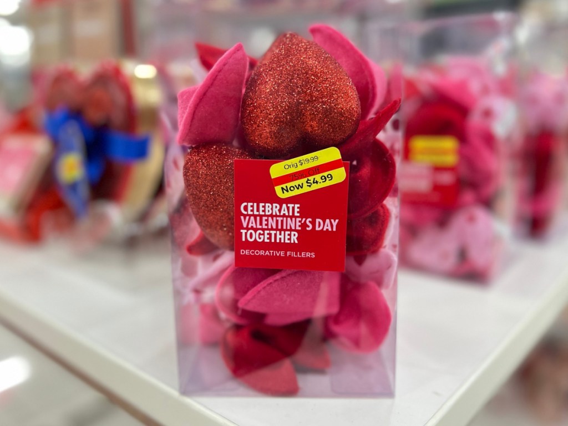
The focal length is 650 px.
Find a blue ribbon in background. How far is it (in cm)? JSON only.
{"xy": [87, 155], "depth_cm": 51.6}
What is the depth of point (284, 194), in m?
0.28
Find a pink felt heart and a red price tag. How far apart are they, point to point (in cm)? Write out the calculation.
Pink felt heart: at (215, 102), depth ≈ 28.2 cm
Red price tag: at (289, 221), depth ≈ 28.7 cm
Difference in the image plane ≈ 6.1 cm
Depth difference = 28.7 - 28.2 = 0.5 cm
Distance = √(difference in the image plane² + depth difference²) = √(6.1² + 0.5²) = 6.1 cm
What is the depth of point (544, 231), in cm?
58.0
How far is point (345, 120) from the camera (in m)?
0.28
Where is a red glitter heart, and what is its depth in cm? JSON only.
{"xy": [299, 101], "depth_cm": 28.0}
